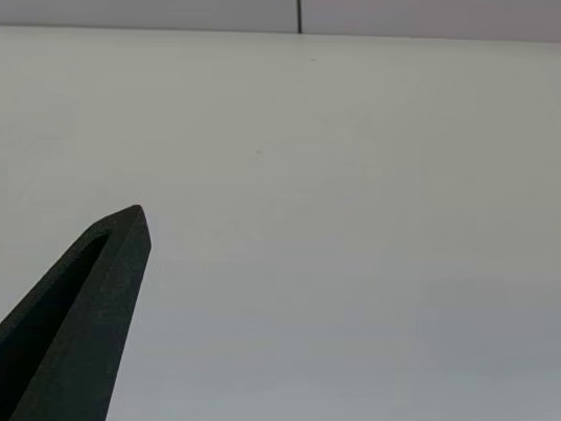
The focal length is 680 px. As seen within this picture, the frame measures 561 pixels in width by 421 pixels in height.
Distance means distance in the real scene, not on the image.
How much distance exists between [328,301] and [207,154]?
0.183m

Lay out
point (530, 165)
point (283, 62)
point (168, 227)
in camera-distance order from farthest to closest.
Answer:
point (283, 62), point (530, 165), point (168, 227)

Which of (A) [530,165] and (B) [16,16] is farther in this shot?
(B) [16,16]

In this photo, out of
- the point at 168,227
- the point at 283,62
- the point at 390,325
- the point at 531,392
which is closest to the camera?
the point at 531,392

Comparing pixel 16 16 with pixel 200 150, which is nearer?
pixel 200 150

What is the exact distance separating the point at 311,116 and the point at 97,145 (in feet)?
0.552

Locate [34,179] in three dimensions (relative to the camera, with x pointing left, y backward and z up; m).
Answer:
(0.172, -0.497, 0.021)

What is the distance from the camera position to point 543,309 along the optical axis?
1.191 ft

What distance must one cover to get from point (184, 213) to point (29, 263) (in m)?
0.099

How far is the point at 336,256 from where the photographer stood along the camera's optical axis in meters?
0.410

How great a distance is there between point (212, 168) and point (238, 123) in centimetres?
6.8

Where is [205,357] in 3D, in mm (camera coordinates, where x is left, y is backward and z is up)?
(38, -349, -76)

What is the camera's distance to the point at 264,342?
0.356m

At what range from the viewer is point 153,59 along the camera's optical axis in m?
0.658

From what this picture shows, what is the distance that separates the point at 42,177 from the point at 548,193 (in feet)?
1.167

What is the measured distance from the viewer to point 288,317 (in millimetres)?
370

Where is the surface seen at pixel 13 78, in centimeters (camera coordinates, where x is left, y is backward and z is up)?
(23.6, -63.3, 11.6)

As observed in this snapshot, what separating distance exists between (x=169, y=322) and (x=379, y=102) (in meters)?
0.288

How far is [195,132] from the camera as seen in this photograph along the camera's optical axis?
1.777 feet

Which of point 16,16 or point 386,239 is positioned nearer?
point 386,239

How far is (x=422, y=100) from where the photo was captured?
1.873 ft

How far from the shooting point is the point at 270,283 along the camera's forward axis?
1.290 ft

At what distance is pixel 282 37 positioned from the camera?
67.9cm
